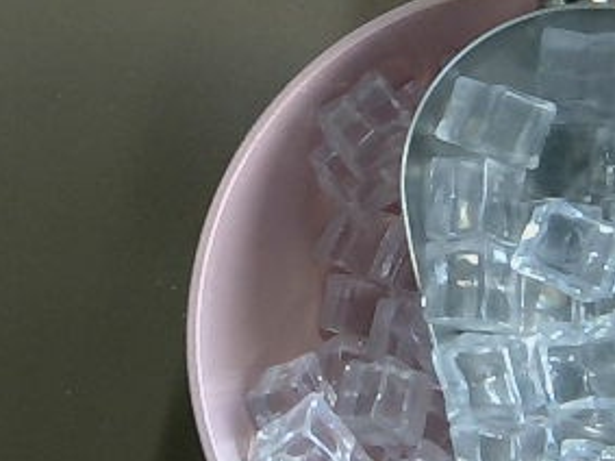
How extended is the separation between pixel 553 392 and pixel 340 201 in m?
0.096

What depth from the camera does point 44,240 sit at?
1.200 feet

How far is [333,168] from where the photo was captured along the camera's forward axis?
0.325m

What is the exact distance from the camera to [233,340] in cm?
30.1

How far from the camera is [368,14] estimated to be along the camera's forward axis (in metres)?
0.381

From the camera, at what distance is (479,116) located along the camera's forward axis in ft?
0.935

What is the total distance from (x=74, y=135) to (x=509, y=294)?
0.176 metres

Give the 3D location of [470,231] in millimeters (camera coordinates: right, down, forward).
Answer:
(46, 0, 285)

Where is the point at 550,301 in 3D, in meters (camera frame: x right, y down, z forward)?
(0.067, 0.019, 0.282)

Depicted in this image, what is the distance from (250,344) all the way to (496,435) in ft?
0.266

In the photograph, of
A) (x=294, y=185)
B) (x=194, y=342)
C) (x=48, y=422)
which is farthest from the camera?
(x=48, y=422)

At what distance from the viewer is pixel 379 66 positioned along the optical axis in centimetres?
30.1

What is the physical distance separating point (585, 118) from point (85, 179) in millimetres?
180

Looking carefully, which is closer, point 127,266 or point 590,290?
point 590,290

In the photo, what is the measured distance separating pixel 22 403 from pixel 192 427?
0.201 ft

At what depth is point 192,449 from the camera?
14.18 inches

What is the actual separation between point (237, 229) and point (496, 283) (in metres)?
0.074

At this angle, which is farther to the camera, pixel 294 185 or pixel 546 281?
pixel 294 185

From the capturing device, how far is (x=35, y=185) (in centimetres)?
36.8

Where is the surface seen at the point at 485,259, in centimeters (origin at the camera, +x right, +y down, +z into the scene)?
(5.0, 0.8, 28.4)

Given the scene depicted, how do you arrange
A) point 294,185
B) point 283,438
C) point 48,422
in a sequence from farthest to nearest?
1. point 48,422
2. point 294,185
3. point 283,438

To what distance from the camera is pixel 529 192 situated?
288 millimetres

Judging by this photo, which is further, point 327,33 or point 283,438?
point 327,33
